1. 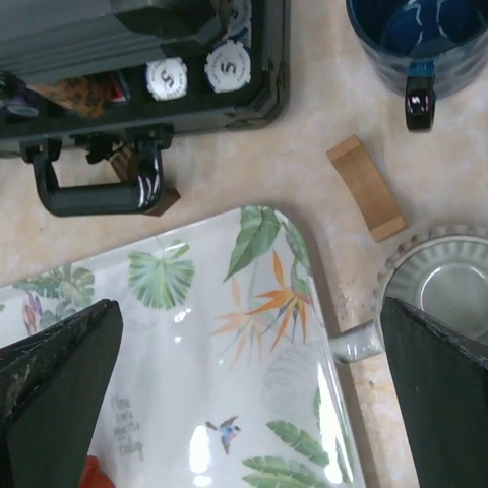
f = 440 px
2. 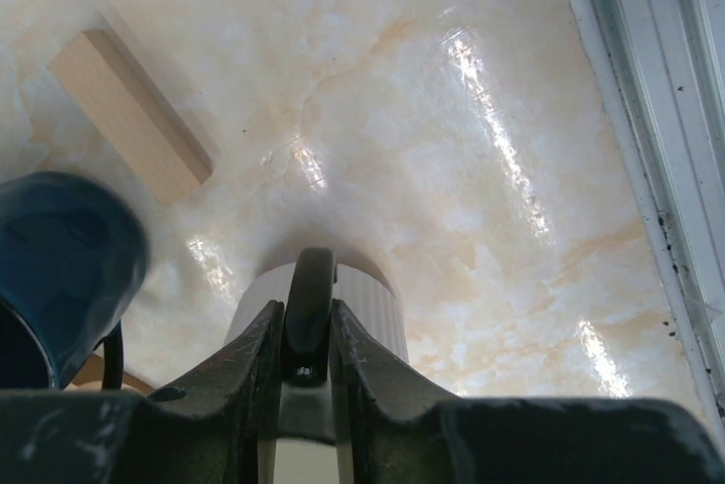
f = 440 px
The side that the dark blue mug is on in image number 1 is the right.
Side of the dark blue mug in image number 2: left.
